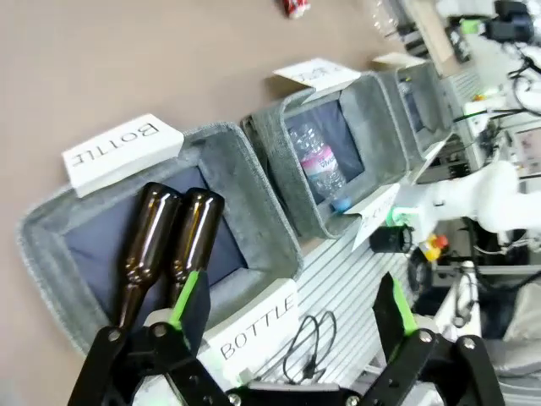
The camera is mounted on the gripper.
For this image, determine the depth of pixel x=383, y=57.
70.1 cm
For this image, determine the depth of pixel x=465, y=205.
71.5 cm
For this image, determine the depth of pixel x=48, y=277.
25.9 cm
